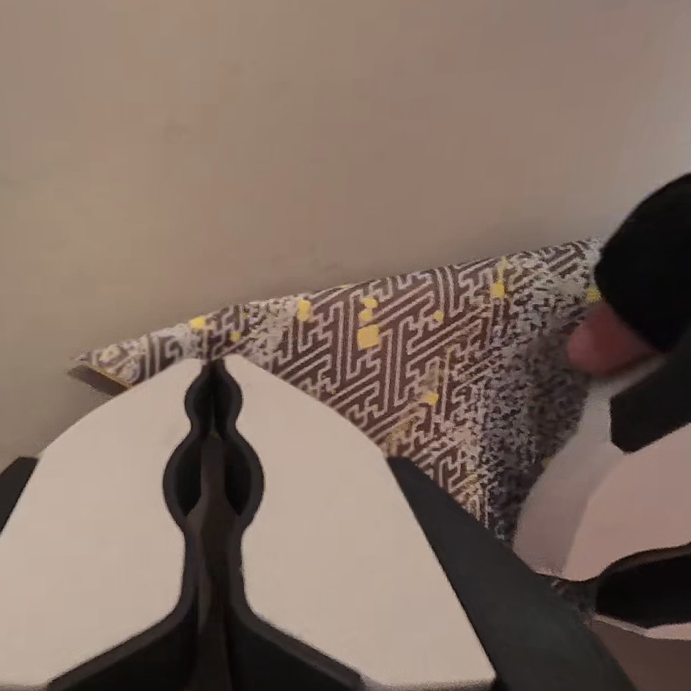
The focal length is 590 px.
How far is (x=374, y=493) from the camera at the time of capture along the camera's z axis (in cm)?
8.9

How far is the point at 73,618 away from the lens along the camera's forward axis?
61 mm

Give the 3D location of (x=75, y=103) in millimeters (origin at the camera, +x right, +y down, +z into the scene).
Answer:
(-71, -62, 150)

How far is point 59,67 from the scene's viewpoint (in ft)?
0.495

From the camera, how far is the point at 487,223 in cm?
18.9

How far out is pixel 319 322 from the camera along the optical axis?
151 mm

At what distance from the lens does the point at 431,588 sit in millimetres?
75

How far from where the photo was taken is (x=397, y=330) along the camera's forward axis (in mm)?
158

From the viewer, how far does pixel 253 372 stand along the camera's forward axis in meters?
0.116

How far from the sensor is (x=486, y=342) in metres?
0.169
